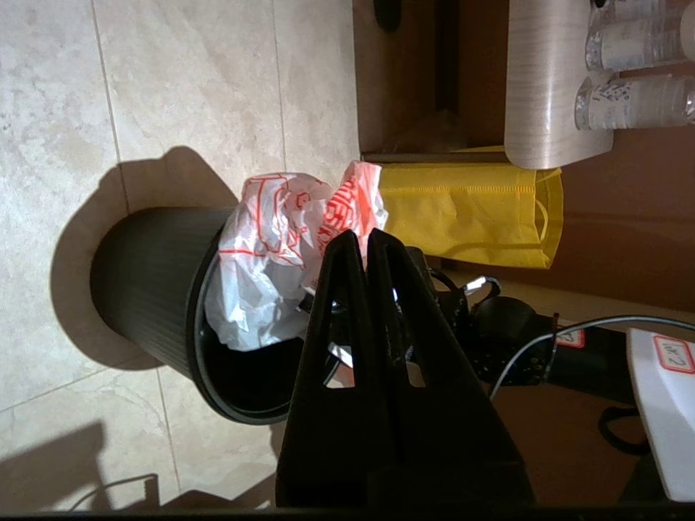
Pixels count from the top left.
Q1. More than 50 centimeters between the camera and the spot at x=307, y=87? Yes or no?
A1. yes

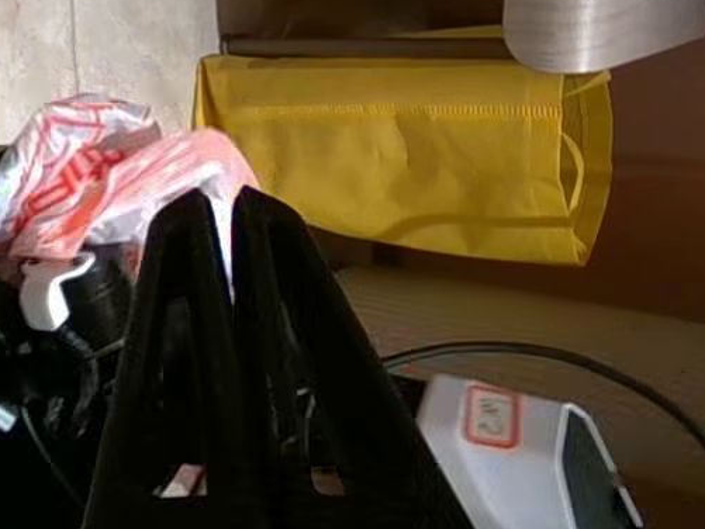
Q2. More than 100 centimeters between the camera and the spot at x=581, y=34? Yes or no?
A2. no

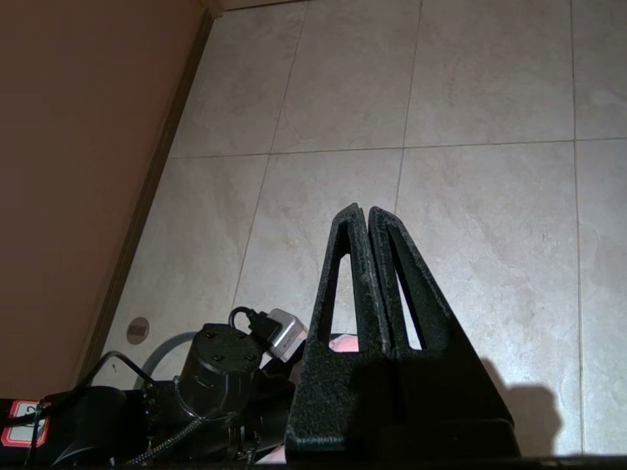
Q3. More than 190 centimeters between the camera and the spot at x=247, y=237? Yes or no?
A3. no

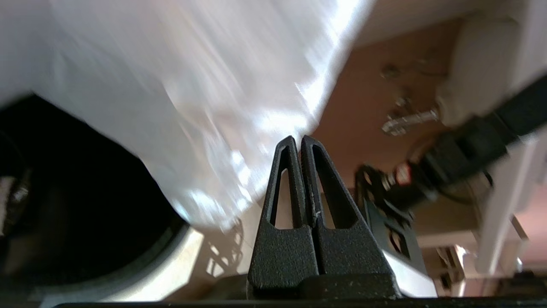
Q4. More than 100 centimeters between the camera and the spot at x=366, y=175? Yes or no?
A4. no

